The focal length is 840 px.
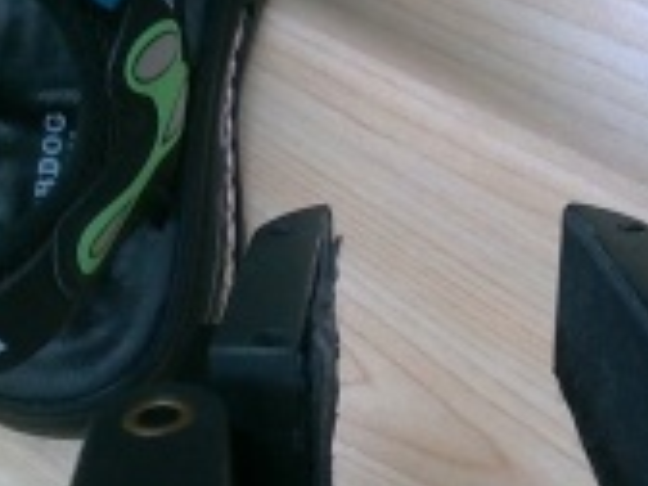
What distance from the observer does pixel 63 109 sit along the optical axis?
0.188 meters

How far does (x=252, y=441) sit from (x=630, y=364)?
37 millimetres

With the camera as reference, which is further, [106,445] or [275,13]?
[275,13]

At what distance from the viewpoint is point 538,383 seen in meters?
0.203

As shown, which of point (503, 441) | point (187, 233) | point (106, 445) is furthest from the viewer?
point (503, 441)

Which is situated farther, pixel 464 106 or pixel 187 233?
pixel 464 106

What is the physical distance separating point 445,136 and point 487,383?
0.062 m

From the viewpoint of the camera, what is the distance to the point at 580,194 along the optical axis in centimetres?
20.3

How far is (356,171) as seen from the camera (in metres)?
0.209

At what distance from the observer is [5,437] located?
0.216 m

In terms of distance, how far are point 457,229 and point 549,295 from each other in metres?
0.028

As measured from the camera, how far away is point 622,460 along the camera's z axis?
0.082 m

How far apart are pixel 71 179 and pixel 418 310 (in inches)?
3.72

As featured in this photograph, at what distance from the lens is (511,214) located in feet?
0.672

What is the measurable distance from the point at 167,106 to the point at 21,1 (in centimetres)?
5.2

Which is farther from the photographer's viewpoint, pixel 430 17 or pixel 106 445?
pixel 430 17

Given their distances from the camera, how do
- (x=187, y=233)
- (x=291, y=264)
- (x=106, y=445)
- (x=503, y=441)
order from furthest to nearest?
(x=503, y=441), (x=187, y=233), (x=291, y=264), (x=106, y=445)

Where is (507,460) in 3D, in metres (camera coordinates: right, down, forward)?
(0.045, 0.053, 0.203)

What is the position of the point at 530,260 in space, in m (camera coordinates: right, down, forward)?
(0.051, 0.004, 0.204)

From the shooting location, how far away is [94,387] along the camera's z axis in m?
0.181

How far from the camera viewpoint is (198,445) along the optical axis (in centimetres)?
6.9

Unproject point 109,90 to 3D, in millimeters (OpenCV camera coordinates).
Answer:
(-38, -27, 150)

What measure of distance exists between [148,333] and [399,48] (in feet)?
0.304
